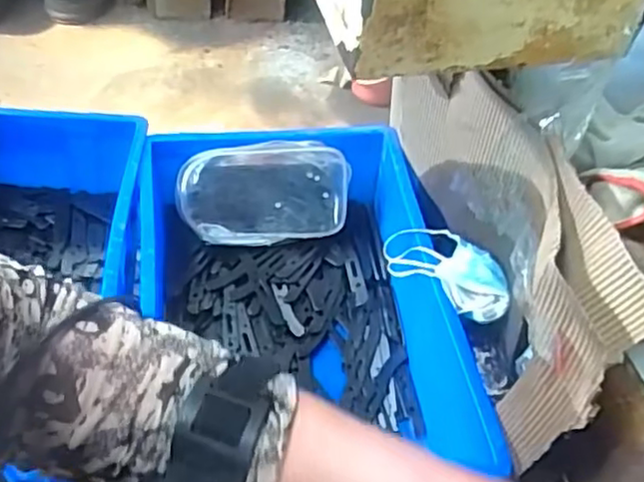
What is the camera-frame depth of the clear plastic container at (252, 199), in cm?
78.4
